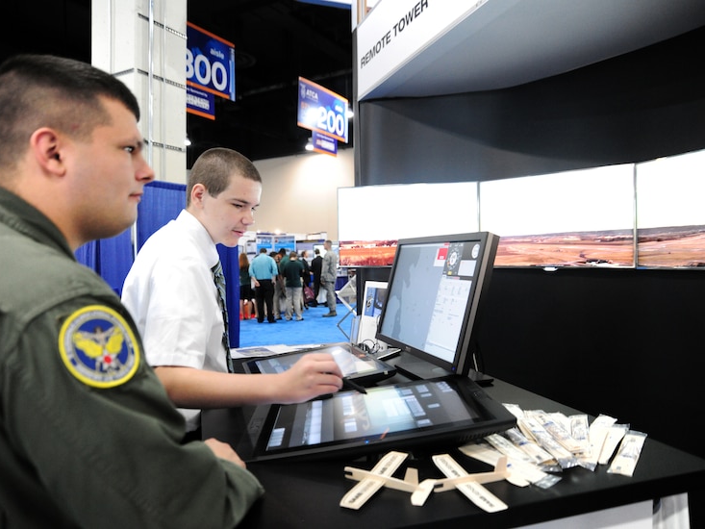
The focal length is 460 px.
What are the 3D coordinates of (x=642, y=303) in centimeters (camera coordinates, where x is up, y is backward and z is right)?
(-21, -246, 155)

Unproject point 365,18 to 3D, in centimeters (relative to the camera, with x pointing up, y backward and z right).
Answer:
(164, -310, 9)

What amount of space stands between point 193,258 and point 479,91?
2796 millimetres

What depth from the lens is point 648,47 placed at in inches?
99.6

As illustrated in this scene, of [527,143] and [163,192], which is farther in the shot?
[163,192]

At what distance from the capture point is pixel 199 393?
0.93 m

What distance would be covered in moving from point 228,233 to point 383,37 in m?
2.01

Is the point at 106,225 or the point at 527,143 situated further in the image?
the point at 527,143

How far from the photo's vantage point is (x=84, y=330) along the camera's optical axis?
1.47 feet

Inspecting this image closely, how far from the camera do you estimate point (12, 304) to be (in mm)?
433

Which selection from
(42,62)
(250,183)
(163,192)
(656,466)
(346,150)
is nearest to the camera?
(42,62)

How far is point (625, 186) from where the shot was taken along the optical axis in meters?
2.38

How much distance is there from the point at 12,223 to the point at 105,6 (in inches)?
166

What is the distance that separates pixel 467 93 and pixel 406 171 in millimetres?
696

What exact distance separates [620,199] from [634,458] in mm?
2014

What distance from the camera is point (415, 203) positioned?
311 centimetres

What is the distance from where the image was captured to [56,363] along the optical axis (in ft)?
1.40

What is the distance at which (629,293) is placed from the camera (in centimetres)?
253

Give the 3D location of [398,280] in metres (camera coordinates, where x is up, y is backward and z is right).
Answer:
(-0.05, -1.35, 0.13)

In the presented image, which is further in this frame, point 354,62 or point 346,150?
point 346,150

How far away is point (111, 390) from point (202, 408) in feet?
1.75

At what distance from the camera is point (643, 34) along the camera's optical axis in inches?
93.9

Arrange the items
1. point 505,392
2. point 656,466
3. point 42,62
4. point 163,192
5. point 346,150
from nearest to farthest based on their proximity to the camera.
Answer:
1. point 42,62
2. point 656,466
3. point 505,392
4. point 163,192
5. point 346,150
